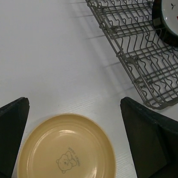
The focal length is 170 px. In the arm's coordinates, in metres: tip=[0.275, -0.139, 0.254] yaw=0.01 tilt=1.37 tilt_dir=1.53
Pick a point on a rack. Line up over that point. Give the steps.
Rack: at (144, 57)
Going straight down, the gripper lands at: (48, 138)
Gap right in the picture ~ 0.282 m
Gap up in the picture ~ 0.256 m
Picture right, in the arm's axes = (cos(yaw), sin(yaw)) = (cos(0.01), sin(0.01)) = (1.000, 0.010)
Picture up, in the arm's axes = (-sin(yaw), cos(yaw)) = (-0.010, 1.000)
Move = gap right * picture right + gap up * picture up = 0.282 * (1.000, 0.010) + 0.256 * (-0.010, 1.000) = (0.279, 0.259) m
Goal = tip + move = (0.275, -0.139) + (0.279, 0.259) = (0.554, 0.120) m
Distance to move = sqrt(0.279**2 + 0.259**2) = 0.381 m
Lined up before moving (within 0.02 m)? 0.381 >= 0.02, so no
